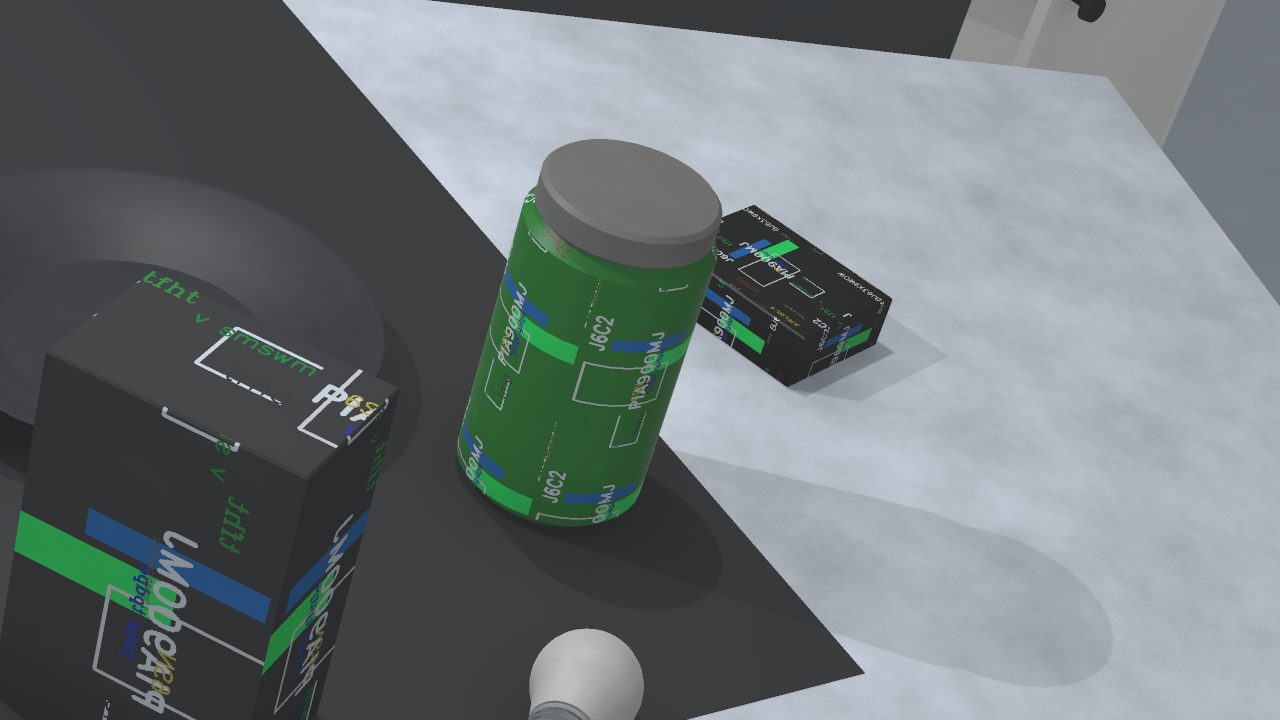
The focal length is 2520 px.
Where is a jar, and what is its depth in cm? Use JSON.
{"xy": [589, 332], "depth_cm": 96.9}
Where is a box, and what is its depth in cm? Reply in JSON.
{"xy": [188, 516], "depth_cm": 80.0}
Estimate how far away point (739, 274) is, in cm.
117.3
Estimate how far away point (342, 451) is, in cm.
79.5
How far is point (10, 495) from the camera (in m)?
0.958
